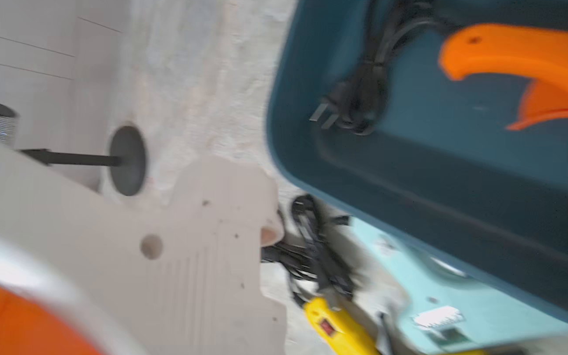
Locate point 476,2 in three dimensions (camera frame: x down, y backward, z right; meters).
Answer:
(-0.103, -0.240, 0.119)

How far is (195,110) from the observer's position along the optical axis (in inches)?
15.87

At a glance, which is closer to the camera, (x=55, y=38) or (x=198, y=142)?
(x=198, y=142)

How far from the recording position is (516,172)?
8.94 inches

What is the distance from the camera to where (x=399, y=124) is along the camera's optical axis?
0.266 m

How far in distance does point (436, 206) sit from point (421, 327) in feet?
0.284

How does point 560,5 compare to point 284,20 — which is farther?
point 284,20

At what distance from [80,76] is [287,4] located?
1.471 ft

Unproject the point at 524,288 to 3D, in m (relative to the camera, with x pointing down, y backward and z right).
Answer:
(0.052, -0.171, 0.115)

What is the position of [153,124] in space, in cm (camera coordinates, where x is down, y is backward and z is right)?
(-8.1, -46.1, -21.5)

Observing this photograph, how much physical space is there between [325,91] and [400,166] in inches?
3.60

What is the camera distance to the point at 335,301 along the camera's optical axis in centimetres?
28.2

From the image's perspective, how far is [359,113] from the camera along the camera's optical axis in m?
0.279

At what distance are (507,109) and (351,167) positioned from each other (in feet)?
0.333

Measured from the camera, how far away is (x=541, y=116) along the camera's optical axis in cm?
20.5

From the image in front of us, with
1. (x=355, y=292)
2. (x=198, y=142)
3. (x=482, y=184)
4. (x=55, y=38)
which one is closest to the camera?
(x=482, y=184)

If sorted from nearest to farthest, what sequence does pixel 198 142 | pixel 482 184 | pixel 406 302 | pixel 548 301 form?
1. pixel 548 301
2. pixel 482 184
3. pixel 406 302
4. pixel 198 142

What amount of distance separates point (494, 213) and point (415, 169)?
0.055m

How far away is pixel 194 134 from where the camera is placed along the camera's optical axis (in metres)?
0.406

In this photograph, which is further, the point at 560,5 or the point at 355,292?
the point at 355,292

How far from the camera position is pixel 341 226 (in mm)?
292

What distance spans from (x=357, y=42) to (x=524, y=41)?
0.112 meters

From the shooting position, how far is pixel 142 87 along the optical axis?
47.5 centimetres
